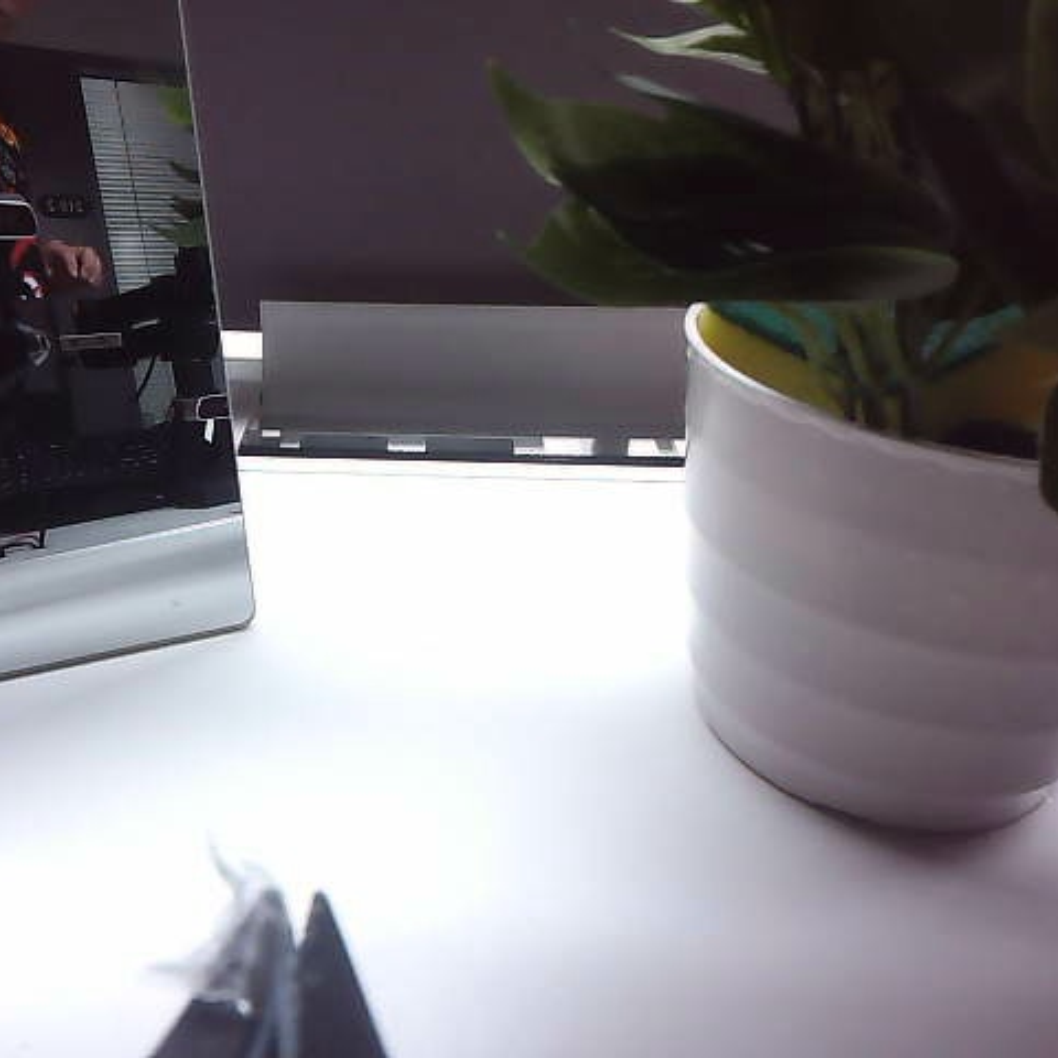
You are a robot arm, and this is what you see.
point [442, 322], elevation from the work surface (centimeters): 5
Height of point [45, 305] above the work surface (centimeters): 13
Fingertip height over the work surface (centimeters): 15
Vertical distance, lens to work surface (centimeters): 23
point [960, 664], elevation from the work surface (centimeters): 7
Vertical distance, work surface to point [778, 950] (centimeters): 0
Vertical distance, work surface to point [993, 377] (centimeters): 15
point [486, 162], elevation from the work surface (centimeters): 13
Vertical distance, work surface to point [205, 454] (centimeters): 7
